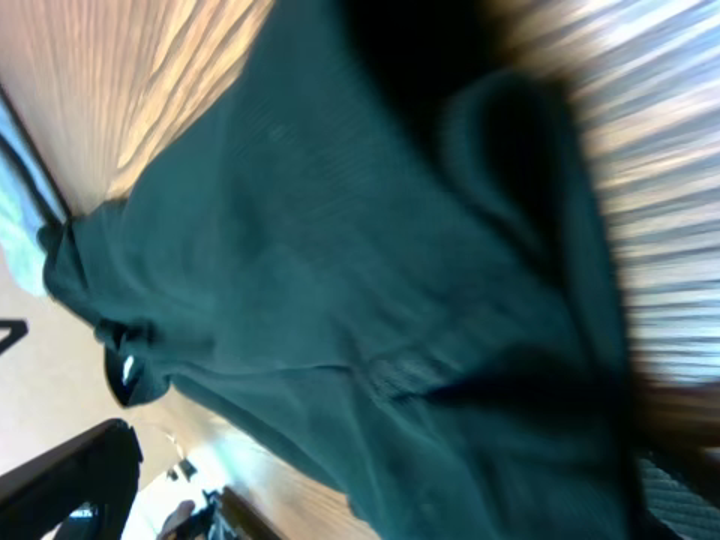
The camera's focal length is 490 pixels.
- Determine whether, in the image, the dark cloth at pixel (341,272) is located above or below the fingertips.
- above
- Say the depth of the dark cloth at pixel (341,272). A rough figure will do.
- about 11 centimeters
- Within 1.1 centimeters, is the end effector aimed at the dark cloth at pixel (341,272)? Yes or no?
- no
